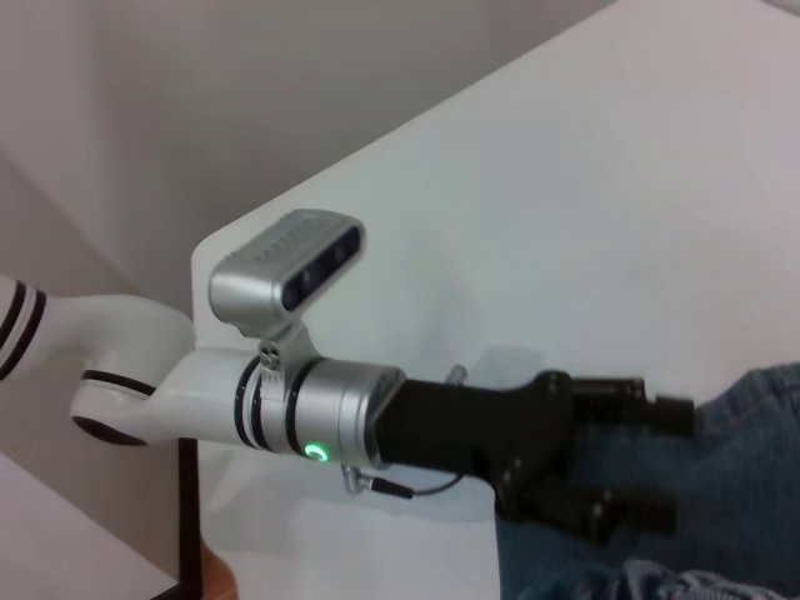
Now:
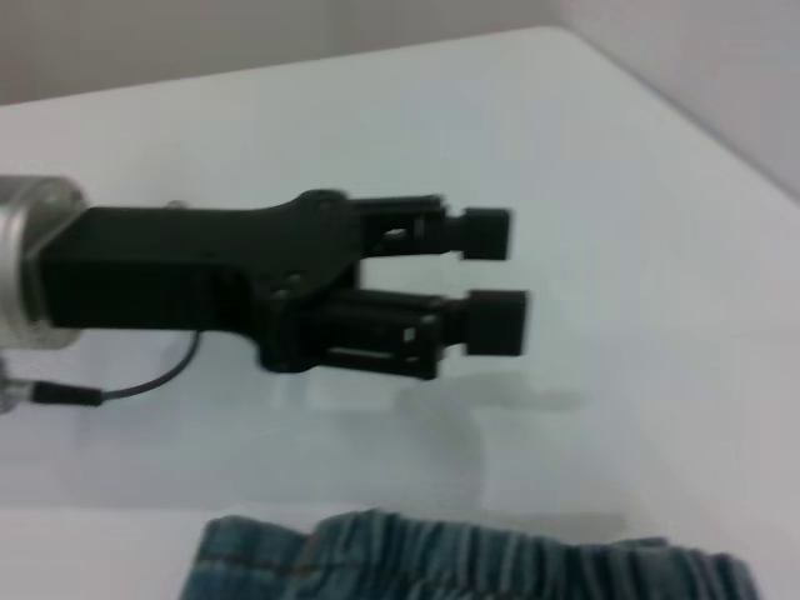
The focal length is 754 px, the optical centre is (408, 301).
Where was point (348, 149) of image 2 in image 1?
[530, 146]
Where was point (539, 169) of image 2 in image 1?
[687, 111]
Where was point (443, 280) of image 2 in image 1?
[626, 226]
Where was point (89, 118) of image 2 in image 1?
[345, 185]
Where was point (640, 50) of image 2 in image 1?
out of view
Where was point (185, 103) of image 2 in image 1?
[404, 151]
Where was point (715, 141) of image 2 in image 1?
out of view
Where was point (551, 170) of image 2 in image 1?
[697, 108]
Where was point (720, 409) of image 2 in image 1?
out of view
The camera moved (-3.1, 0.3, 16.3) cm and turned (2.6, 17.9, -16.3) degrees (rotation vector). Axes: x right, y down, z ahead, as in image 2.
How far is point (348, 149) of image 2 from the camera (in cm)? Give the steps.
Same point in image 1: (530, 146)
Lens distortion: small
With the camera's turn undone = (530, 146) rotated by (-2.6, -17.9, 16.3) degrees = (329, 189)
Disparity in y = 189 - 149 = 40 px
Pixels from centre = 189 - 301 = -112 px
Depth = (focal length * move down - pixels from centre * move ahead) / disparity = (754 * 0.3 - (-112) * 16.3) / 40 = (226.2 - (-1825.6)) / 40 = 2051.8 / 40 = 51.3 cm
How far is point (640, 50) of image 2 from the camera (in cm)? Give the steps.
Same point in image 1: out of view, so can't triangulate
Estimated depth ≈ 57.7 cm
